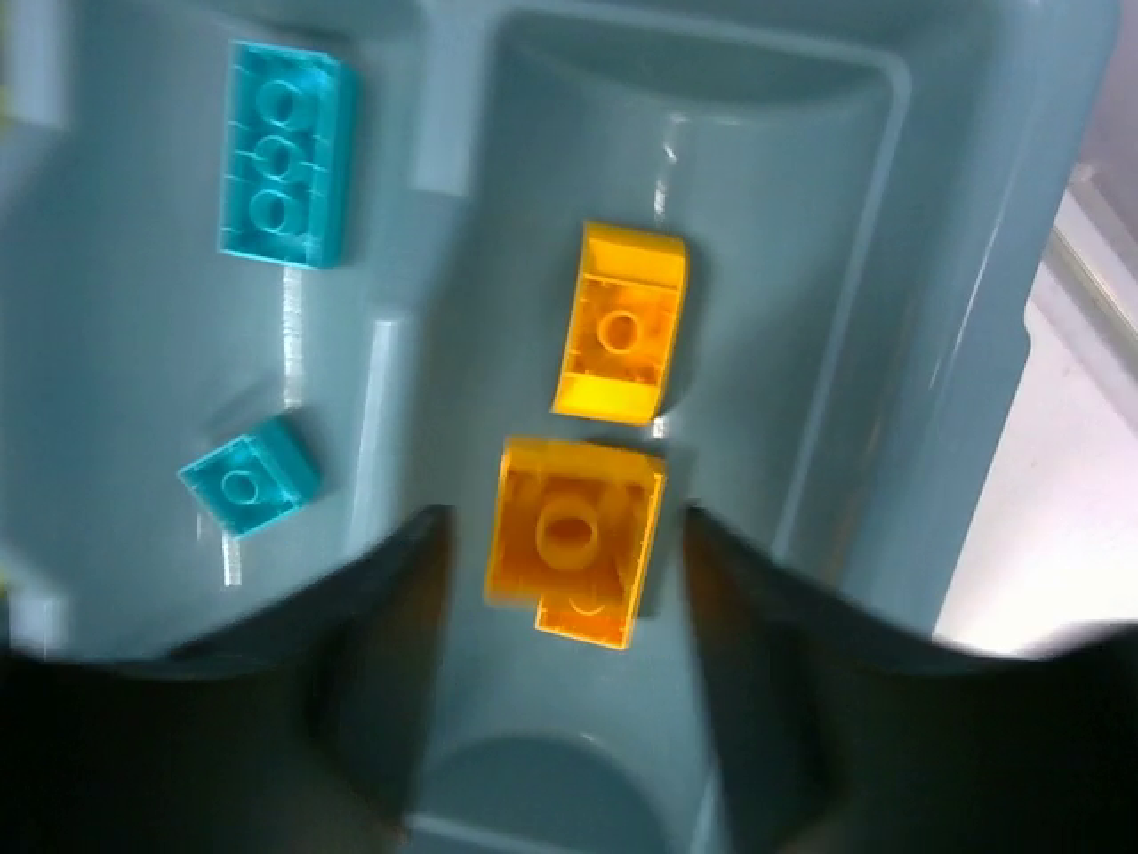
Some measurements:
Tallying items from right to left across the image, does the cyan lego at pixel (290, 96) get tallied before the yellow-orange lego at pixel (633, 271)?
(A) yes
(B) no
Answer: (B) no
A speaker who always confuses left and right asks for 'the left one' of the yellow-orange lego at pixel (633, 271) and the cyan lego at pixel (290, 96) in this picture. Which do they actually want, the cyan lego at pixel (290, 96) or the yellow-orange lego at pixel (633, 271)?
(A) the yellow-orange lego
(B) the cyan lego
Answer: (A) the yellow-orange lego
